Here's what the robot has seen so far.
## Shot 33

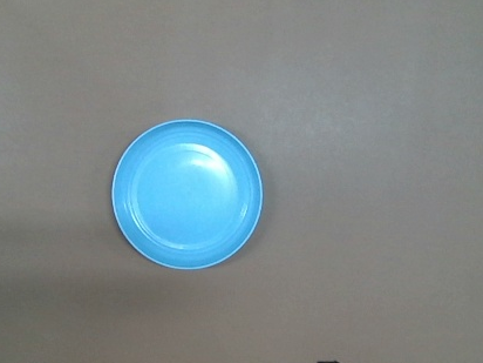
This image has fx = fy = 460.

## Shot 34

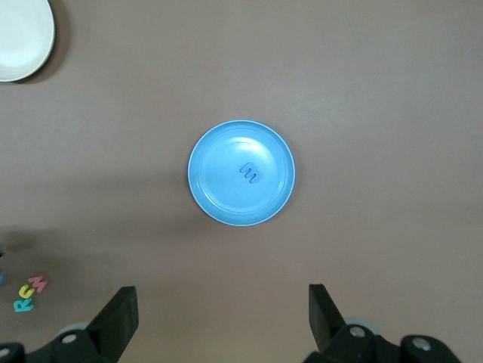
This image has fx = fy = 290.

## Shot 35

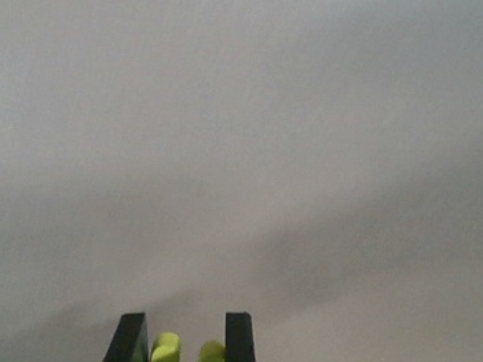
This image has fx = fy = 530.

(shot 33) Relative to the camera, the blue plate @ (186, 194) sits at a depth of 0.61 m.
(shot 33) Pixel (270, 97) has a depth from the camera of 0.62 m.
